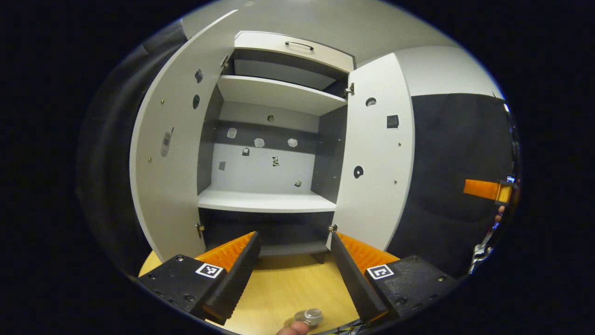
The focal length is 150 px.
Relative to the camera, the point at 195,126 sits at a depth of 29 cm.
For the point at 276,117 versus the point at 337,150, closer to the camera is the point at 337,150.
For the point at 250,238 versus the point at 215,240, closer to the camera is the point at 250,238.
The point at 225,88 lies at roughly 44 cm from the camera.
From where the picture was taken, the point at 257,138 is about 65 cm away.
